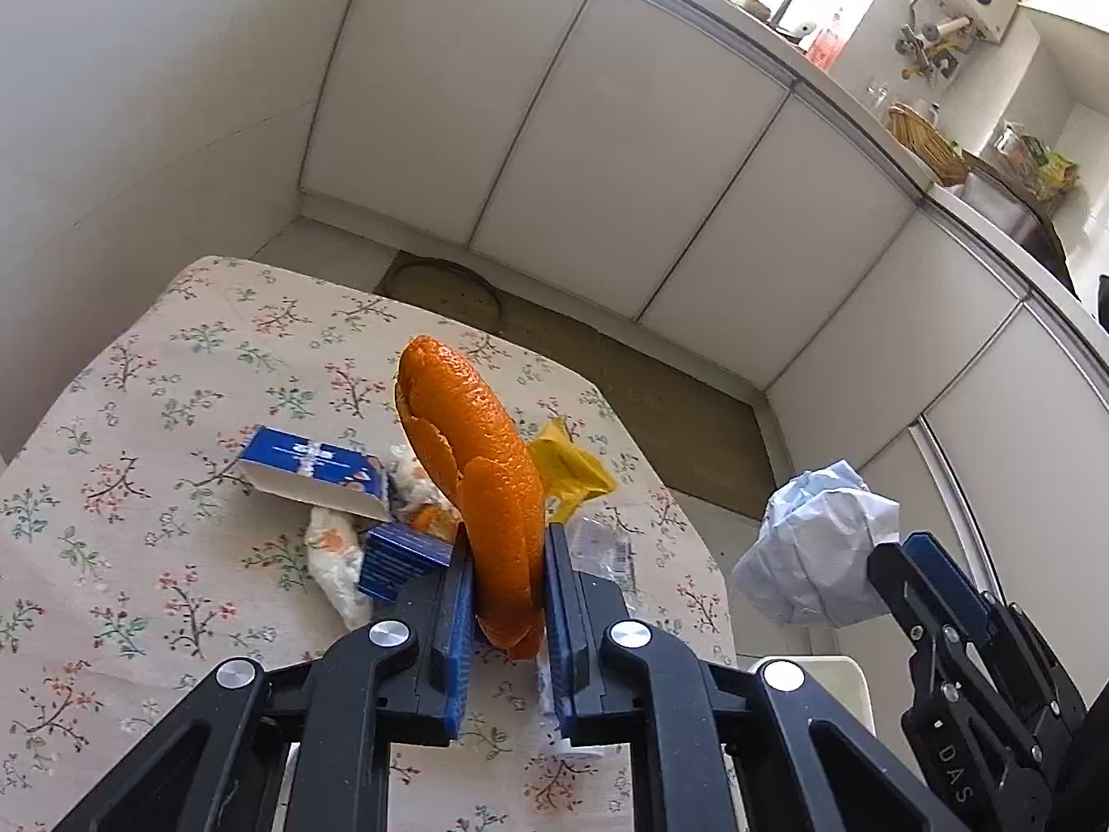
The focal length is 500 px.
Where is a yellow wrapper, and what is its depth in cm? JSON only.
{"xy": [567, 476], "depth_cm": 39.3}
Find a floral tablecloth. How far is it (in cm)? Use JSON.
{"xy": [110, 520], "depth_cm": 24.6}
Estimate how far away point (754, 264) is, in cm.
93.7
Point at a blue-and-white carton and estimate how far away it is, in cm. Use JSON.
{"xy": [316, 472], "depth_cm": 29.9}
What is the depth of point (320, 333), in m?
0.421
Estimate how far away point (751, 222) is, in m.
0.873
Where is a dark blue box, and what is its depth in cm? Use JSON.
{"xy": [397, 557], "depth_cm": 26.1}
